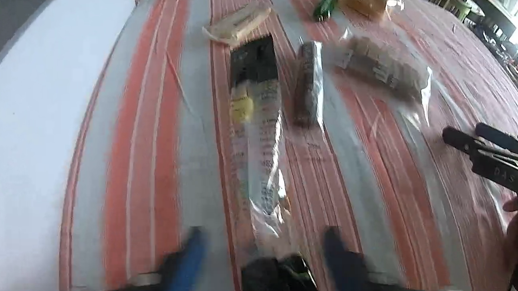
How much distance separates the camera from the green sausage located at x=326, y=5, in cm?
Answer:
26.7 cm from the camera.
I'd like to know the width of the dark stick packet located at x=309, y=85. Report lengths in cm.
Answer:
Maybe 2.4 cm.
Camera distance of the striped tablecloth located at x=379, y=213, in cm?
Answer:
I'd say 16.1 cm.
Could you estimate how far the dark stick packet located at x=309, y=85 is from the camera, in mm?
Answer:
The dark stick packet located at x=309, y=85 sits about 192 mm away.
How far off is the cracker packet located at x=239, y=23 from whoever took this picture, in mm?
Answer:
About 224 mm from the camera.
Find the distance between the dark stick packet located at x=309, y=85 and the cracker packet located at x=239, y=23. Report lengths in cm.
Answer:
~10.8 cm
